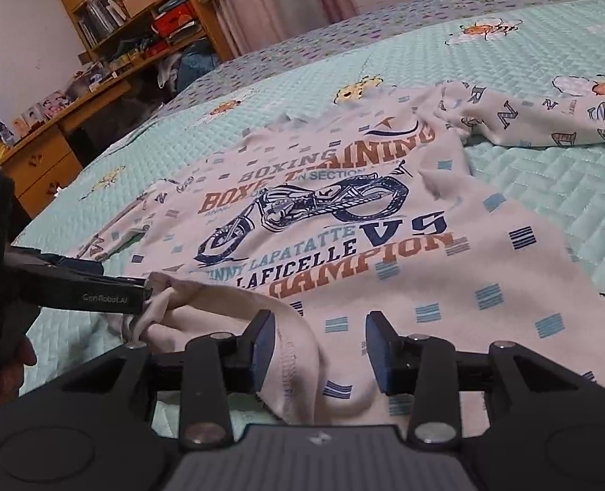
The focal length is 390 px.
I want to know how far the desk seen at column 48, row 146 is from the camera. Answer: The depth is 147.9 centimeters.
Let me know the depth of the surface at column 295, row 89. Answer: About 71.5 centimeters.
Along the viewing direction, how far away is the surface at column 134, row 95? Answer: About 221.8 centimeters.
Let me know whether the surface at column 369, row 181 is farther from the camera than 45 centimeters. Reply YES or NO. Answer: NO
